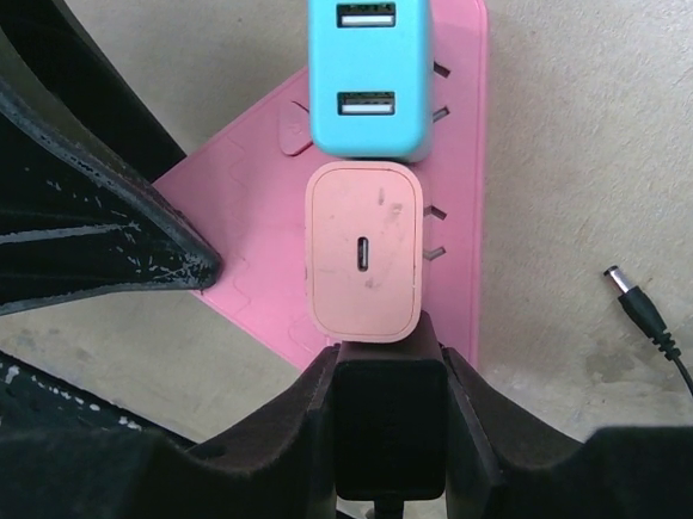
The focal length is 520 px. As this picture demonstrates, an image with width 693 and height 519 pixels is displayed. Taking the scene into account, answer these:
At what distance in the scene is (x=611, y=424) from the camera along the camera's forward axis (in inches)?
6.96

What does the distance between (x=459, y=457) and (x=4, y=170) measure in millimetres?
113

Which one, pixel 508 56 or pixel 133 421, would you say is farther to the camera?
pixel 133 421

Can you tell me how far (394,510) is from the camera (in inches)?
4.79

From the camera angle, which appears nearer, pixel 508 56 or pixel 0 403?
pixel 508 56

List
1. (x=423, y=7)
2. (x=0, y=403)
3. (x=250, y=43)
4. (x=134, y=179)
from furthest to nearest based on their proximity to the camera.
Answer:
(x=0, y=403)
(x=250, y=43)
(x=134, y=179)
(x=423, y=7)

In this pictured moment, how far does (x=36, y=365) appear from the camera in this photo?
0.278 meters

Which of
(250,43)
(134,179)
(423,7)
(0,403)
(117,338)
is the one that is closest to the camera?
(423,7)

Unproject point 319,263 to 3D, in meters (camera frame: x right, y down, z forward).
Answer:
(-0.006, 0.001, 0.123)

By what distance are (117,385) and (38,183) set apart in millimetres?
161

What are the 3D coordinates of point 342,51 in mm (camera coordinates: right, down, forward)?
(-1, -44, 110)

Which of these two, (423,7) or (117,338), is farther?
(117,338)

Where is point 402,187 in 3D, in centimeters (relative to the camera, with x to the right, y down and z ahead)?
(1.3, -1.6, 11.6)

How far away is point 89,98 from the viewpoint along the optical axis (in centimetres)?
16.5

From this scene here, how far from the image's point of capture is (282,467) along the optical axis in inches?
2.49

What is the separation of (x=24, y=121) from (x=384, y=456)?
0.101 meters

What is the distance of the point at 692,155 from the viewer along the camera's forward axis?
155mm

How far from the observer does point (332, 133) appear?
113 millimetres

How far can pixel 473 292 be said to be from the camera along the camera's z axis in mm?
157

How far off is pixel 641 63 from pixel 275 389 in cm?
18.6

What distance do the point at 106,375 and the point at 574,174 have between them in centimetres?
23.0

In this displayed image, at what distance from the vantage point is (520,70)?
0.171 m

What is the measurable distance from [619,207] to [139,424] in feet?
0.770
